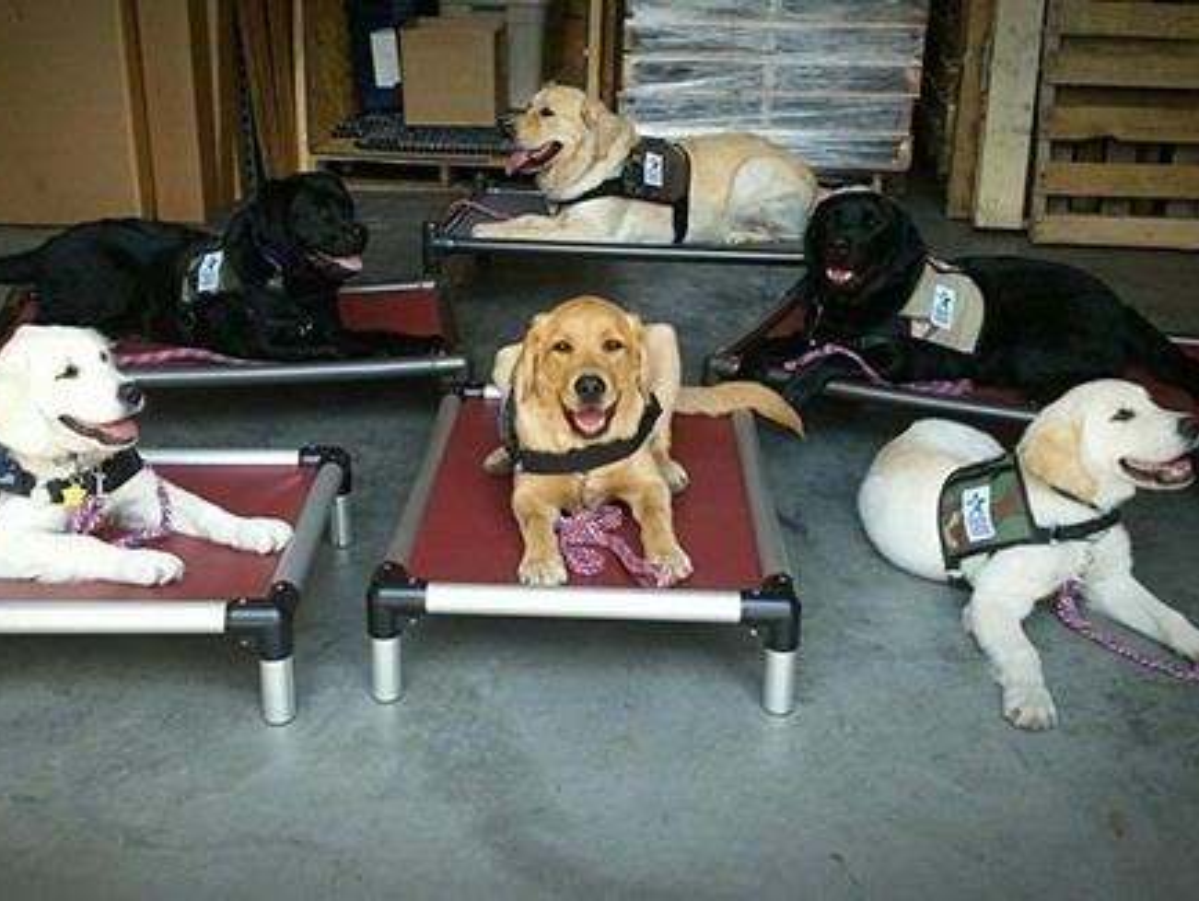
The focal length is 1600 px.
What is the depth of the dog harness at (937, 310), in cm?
378.3
